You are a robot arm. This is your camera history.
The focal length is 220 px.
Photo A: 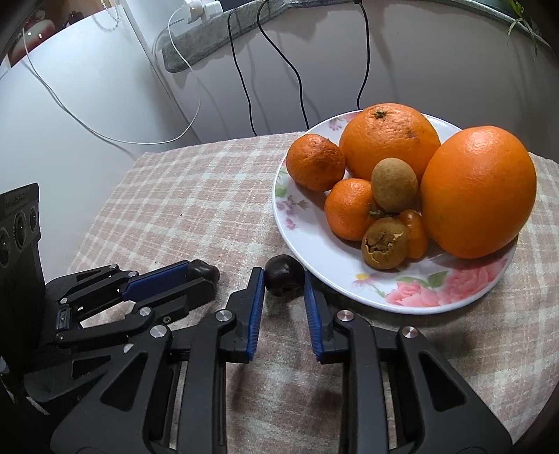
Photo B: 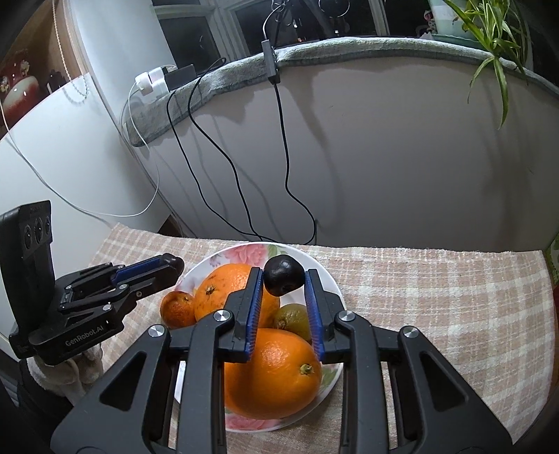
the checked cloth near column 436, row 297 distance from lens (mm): 151
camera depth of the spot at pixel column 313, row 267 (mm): 182
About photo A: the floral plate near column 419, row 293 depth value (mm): 81
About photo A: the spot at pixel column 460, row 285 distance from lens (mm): 74
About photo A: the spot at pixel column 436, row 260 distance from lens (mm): 99
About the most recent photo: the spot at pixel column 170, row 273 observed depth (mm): 155
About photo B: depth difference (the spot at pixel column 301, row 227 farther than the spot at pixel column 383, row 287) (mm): 319
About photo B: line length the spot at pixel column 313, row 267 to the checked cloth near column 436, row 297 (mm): 124
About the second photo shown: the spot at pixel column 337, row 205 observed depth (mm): 414
